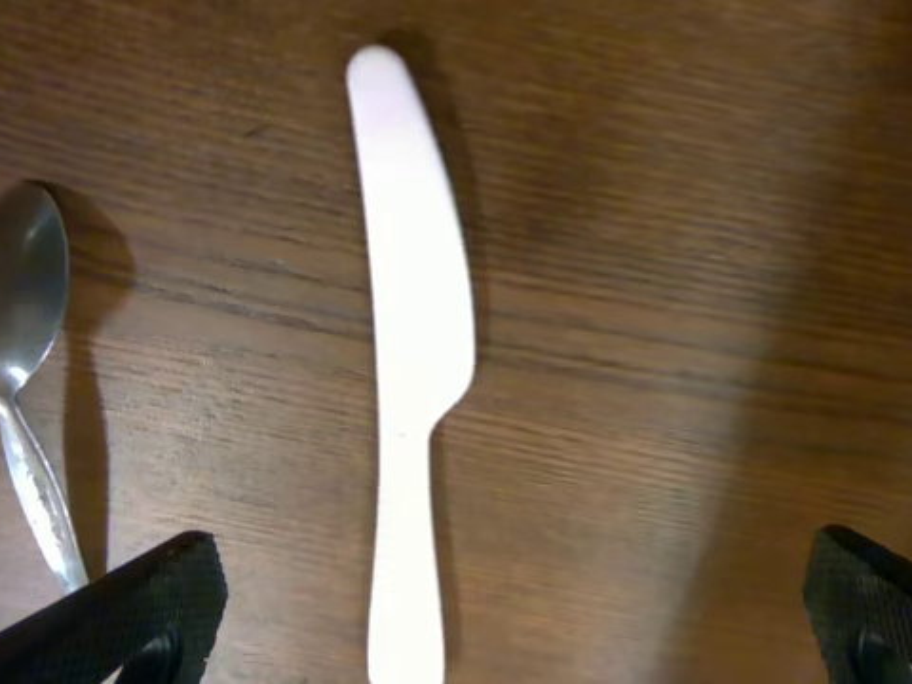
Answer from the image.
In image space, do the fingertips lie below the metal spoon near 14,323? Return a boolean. True.
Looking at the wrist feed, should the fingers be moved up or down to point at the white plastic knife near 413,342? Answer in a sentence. Seen from the hand camera, aiming at the white plastic knife near 413,342 calls for a shift up.
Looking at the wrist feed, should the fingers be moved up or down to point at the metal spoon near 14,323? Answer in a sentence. Seen from the hand camera, aiming at the metal spoon near 14,323 calls for a shift up.
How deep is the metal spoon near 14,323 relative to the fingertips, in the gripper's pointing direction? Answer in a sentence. Along where the gripper points, the separation between its tips and the metal spoon near 14,323 is 4.7 centimetres.
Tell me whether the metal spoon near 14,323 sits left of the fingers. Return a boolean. true
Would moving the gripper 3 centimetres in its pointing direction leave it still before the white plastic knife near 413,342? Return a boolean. true
